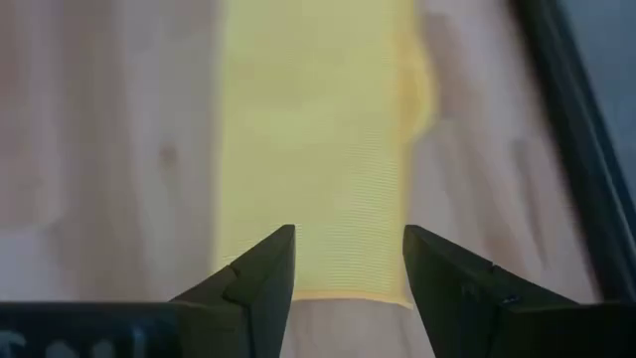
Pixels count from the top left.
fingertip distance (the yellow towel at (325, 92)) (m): 0.143
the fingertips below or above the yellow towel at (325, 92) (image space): below
